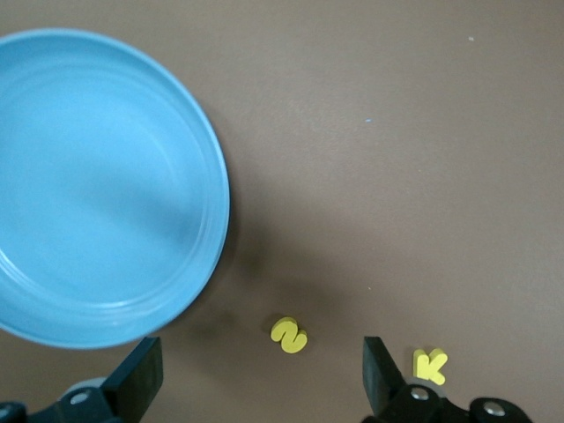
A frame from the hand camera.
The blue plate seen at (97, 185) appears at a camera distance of 23.1 cm.
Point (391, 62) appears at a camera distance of 22.6 cm.
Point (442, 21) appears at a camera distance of 22.4 cm.
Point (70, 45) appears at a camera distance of 20.5 cm.
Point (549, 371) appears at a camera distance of 25.2 cm.
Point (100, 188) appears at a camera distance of 23.1 cm.
